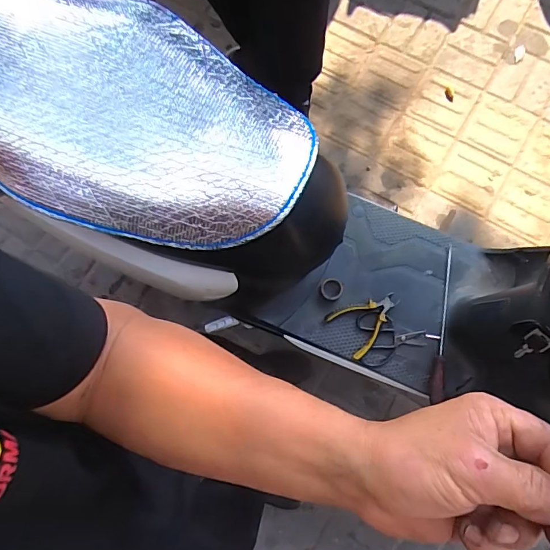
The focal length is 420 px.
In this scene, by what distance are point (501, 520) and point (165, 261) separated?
58.1 centimetres

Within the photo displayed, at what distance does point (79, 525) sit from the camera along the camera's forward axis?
0.302m

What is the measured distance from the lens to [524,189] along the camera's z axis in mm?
1217

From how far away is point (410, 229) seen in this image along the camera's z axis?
91.1 cm

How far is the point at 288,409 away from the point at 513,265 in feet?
2.588

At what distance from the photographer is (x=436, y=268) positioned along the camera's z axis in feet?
2.910

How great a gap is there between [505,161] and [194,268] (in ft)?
3.514

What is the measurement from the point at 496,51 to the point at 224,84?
1161 mm

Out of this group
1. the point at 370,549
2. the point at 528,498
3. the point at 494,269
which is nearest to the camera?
the point at 528,498

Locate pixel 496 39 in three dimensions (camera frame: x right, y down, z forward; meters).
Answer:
(0.731, -0.779, 1.340)

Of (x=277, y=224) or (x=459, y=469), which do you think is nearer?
(x=459, y=469)

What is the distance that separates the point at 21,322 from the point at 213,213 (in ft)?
1.115

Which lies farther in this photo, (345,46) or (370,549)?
(345,46)

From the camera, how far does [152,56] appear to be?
2.027 ft

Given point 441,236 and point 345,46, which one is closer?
point 441,236

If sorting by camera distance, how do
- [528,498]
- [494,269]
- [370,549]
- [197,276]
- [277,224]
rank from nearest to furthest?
[528,498], [277,224], [197,276], [494,269], [370,549]

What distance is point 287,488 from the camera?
0.846ft

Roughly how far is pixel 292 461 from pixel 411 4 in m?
1.611

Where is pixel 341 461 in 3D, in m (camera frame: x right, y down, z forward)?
(0.038, 0.105, 0.232)

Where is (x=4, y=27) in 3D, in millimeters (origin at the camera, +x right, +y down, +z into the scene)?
(-349, -324, 623)

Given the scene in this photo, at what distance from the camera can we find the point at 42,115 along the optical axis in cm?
58.9

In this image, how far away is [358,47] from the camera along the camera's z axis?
4.653 ft

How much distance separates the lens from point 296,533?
42.71 inches
